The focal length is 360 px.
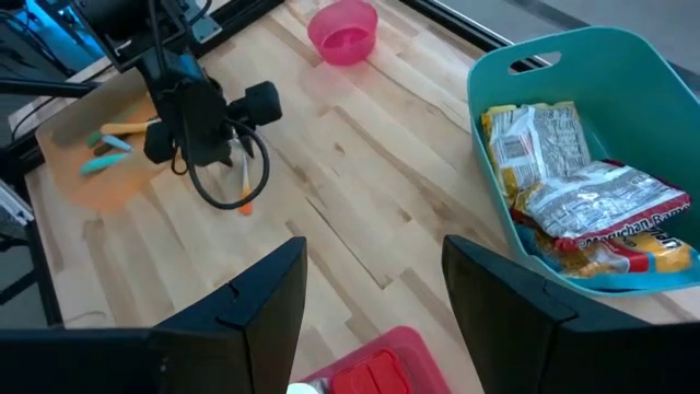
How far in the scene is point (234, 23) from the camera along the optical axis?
2.264ft

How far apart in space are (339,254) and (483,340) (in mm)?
374

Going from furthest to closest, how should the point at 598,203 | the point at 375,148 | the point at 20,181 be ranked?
the point at 20,181
the point at 375,148
the point at 598,203

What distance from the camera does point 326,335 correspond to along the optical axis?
0.41m

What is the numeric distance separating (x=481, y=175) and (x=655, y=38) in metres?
1.81

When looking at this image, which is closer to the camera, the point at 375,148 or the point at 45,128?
the point at 375,148

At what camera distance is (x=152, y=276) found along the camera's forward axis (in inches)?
19.25

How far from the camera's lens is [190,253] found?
0.49 metres

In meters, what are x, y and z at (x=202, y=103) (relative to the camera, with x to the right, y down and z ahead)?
(-0.142, -0.089, 0.348)

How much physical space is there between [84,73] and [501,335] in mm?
924

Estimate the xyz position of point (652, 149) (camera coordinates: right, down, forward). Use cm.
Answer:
(32.7, -4.9, 38.0)

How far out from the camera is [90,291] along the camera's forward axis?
0.50 meters

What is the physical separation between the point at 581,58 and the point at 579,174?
0.14 meters

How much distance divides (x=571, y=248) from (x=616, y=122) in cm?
21.1

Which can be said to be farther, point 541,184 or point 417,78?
point 417,78

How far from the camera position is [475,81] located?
0.41 m

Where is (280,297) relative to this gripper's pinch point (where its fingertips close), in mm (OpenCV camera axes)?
(-25, 3, -32)

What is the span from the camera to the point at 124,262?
1.666ft

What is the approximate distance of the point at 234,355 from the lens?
0.177 ft

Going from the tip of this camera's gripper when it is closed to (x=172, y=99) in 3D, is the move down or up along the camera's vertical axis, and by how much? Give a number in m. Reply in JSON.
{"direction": "up", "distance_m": 0.108}

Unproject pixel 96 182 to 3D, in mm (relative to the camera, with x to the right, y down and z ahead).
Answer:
(-365, -18, 514)

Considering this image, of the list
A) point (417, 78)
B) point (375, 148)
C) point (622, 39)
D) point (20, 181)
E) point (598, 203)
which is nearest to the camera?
point (598, 203)

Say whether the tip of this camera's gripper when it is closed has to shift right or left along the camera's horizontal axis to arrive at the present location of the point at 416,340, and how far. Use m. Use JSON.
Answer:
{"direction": "right", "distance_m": 0.052}

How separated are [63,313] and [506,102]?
65.8cm

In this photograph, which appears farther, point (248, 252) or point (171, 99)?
point (248, 252)

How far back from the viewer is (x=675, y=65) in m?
1.54

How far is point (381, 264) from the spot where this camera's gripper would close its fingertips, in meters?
0.34
